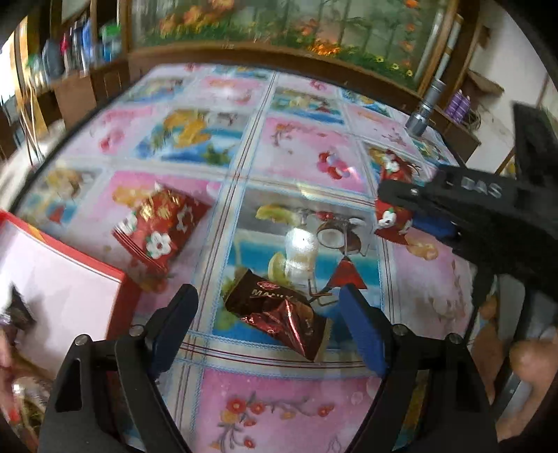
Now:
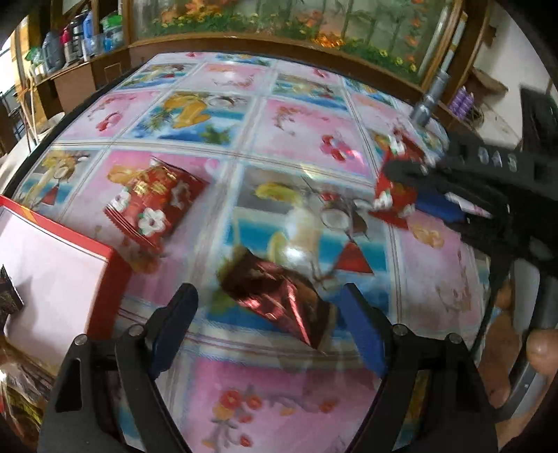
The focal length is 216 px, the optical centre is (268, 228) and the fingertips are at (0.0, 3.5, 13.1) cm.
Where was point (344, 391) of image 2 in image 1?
[340, 397]
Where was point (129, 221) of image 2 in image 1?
[137, 244]
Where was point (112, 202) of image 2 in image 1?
[120, 225]
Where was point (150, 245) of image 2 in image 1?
[157, 267]
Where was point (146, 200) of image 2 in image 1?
[152, 224]
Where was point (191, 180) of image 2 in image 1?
[194, 204]
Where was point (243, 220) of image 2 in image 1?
[244, 241]
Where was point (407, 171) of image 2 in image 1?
[399, 195]
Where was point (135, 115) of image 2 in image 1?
[137, 133]
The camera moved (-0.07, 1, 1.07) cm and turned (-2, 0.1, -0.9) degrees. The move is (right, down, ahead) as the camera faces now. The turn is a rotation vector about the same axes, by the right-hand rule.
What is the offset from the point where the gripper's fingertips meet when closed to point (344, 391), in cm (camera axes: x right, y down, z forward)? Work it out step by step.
Same point in image 1: (340, 397)
Lens distortion: too large to triangulate
Depth ~ 9.7 cm
Right of the camera ~ 4.6 cm
Down from the camera ~ 9.9 cm
From the fingertips = (right, down, depth) - fingertips = (4.6, 9.9, 9.7) - (0.0, 3.5, 13.1) = (4.6, 6.4, -3.4) cm
If I closed now, would that point be between the fingertips? no
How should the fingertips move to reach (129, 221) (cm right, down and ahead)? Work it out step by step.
Same point in image 1: (137, 244)
Lens distortion: too large to triangulate
Depth ~ 12.0 cm
Right of the camera ~ -9.1 cm
Down from the camera ~ -0.4 cm
From the fingertips = (right, down, depth) - fingertips = (-9.1, -0.4, 12.0) - (0.0, 3.5, 13.1) = (-9.1, -3.9, -1.1) cm
If I closed now, would that point be between the fingertips? no
